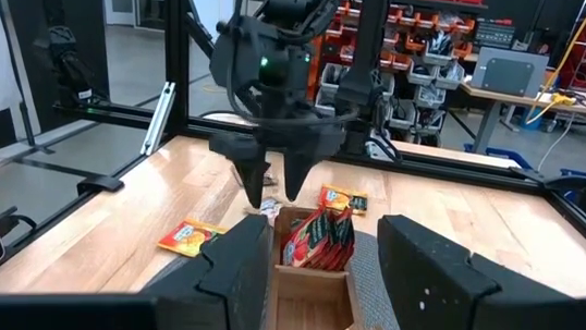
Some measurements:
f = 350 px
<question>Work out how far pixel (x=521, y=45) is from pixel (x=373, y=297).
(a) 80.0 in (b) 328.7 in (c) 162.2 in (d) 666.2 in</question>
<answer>c</answer>
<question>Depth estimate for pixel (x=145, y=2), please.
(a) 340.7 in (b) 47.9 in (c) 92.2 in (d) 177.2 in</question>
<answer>d</answer>
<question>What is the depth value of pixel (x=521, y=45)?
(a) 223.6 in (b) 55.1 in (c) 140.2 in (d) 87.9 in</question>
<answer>c</answer>
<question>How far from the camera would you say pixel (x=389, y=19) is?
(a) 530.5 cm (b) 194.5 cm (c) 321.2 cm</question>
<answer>b</answer>
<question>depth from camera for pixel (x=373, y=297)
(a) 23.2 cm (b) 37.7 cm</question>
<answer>b</answer>
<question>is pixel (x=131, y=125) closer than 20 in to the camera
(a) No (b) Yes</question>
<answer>a</answer>
